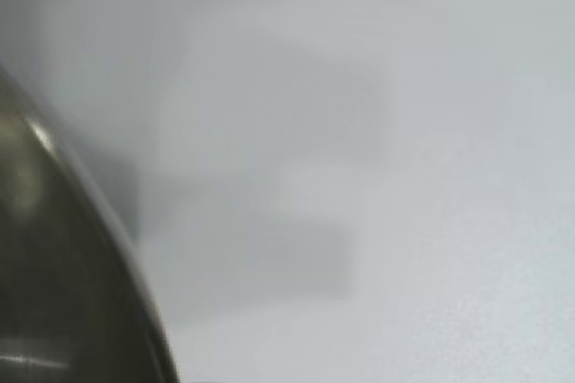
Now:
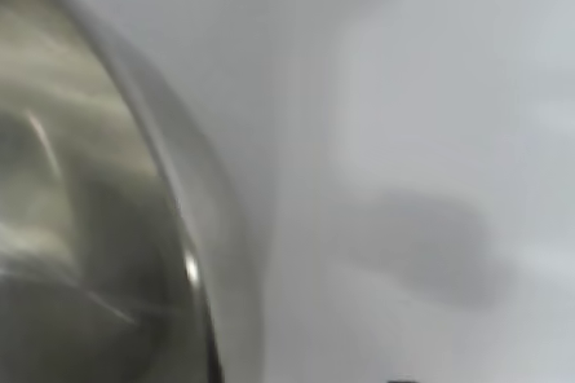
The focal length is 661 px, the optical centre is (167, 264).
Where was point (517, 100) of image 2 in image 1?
[36, 45]
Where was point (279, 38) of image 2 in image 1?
out of view
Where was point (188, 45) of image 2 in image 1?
out of view
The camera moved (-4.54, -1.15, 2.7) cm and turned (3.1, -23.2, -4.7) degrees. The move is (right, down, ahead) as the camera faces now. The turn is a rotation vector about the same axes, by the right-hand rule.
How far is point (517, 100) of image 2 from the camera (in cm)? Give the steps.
Match in image 1: (36, 45)
Lens distortion: small
Without the rotation = (36, 45) rotated by (-3.1, 23.2, 4.7) degrees = (324, 84)
Shift in x = 324 − 517 = -193 px
Pixels from centre = 324 − 167 = 157 px
Depth = (focal length × move right − pixels from centre × move ahead) / shift = (661 × (-4.54) − 157 × 2.7) / (-193) = (-3000.94 − 423.9) / (-193) = -3424.84 / (-193) = 17.7 cm
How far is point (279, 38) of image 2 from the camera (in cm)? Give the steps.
Match in image 1: out of view, so can't triangulate
Depth by eye ≈ 21.4 cm
